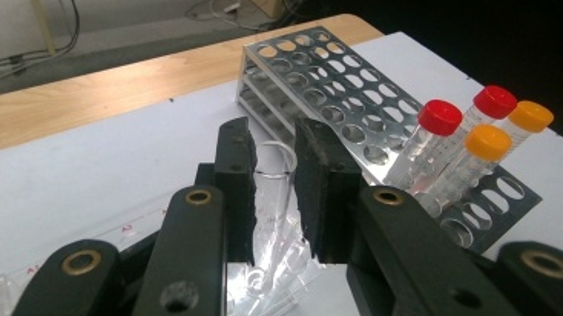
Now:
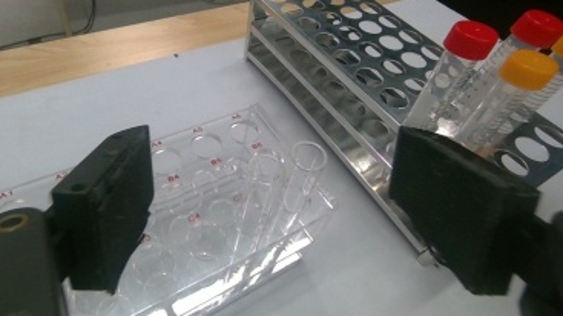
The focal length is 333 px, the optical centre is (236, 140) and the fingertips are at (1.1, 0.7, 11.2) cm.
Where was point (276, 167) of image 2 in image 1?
[276, 230]
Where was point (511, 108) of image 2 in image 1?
[473, 172]
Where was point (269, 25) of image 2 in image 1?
[259, 75]
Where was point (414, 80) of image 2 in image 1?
[393, 136]
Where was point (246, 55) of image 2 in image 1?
[237, 99]
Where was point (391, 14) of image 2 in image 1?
[372, 67]
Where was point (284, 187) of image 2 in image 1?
[283, 249]
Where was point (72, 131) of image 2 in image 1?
[77, 182]
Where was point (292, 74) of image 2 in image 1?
[283, 124]
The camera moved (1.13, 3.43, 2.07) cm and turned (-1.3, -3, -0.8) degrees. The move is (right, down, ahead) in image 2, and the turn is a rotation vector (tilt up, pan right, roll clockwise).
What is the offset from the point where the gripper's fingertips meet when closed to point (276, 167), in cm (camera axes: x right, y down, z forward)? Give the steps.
Match in image 1: (276, 230)
Lens distortion: small
With the camera's turn undone = (276, 230) rotated by (1.3, 3, 0.8) degrees = (292, 223)
Parallax in y = 223 − 167 = 56 px
Pixels from centre = 223 − 140 = 83 px
Depth = (focal length × move down − pixels from centre × move ahead) ÷ parallax = (333 × 3.43 − 83 × 2.07) ÷ 56 = (1142.19 − 171.81) ÷ 56 = 970.38 ÷ 56 = 17.3 cm
Right of the camera = (x − centre x) × depth ÷ focal length = (276 − 236) × 17.3 ÷ 333 = 2.1 cm
Down from the camera = (y − centre y) × depth ÷ focal length = (167 − 140) × 17.3 ÷ 333 = 1.4 cm
From the fingertips = (right, down, depth) − fingertips = (2.1, 1.4, 17.3) − (1.1, 0.7, 11.2) = (1.0, 0.7, 6.1) cm
If I closed now, would that point be between the fingertips? no
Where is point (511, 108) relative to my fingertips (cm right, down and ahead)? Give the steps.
Match in image 1: (473, 172)
Lens distortion: small
With the camera's turn undone = (473, 172) rotated by (1.3, 3, 0.8) degrees = (499, 169)
Parallax in y = 169 − 108 = 61 px
Pixels from centre = 169 − 140 = 29 px
Depth = (focal length × move down − pixels from centre × move ahead) ÷ parallax = (333 × 3.43 − 29 × 2.07) ÷ 61 = (1142.19 − 60.03) ÷ 61 = 1082.16 ÷ 61 = 17.7 cm
Right of the camera ≈ 14.8 cm
Down from the camera ≈ -1.7 cm
From the fingertips = (right, down, depth) − fingertips = (14.8, -1.7, 17.7) − (1.1, 0.7, 11.2) = (13.7, -2.4, 6.5) cm
If I closed now, would that point be between the fingertips? no
